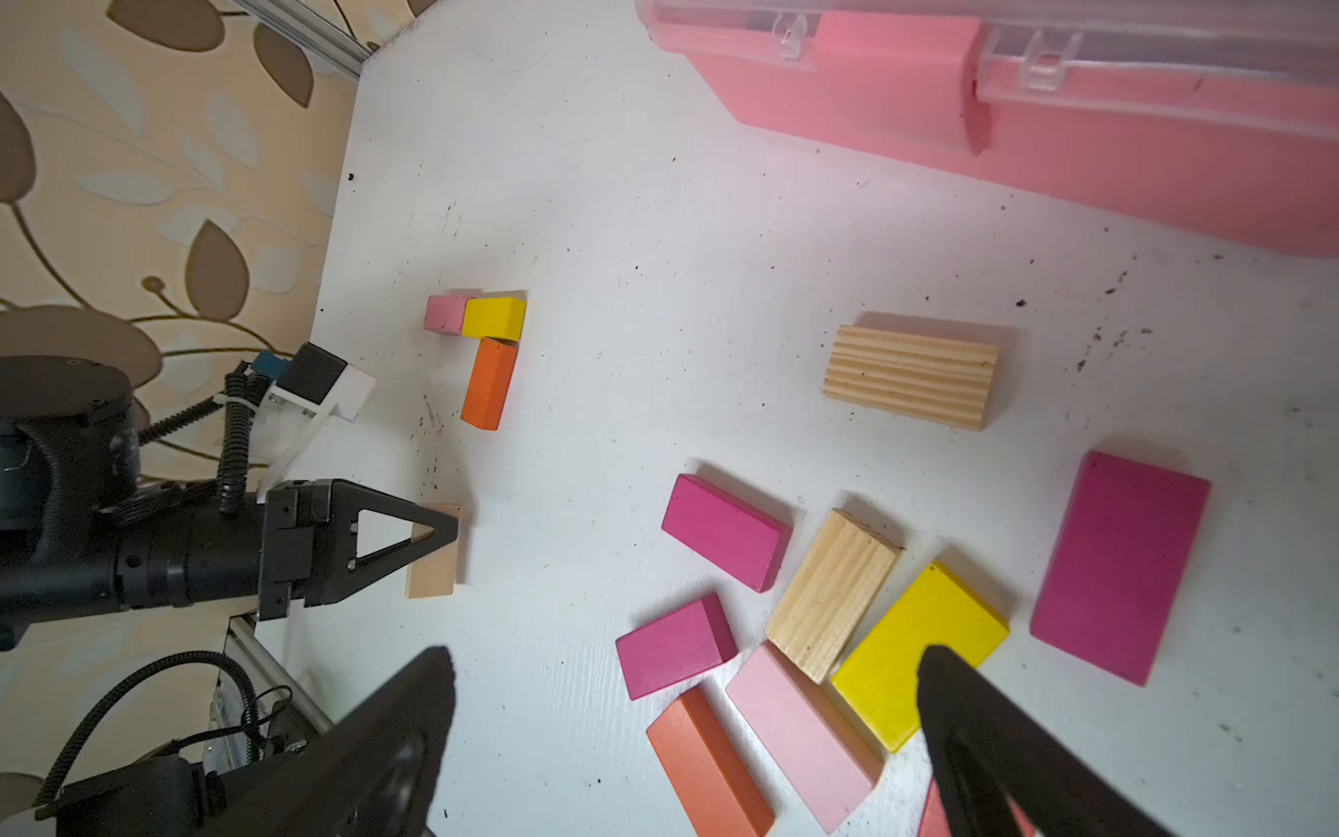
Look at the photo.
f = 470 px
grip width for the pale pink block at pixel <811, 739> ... 3 centimetres
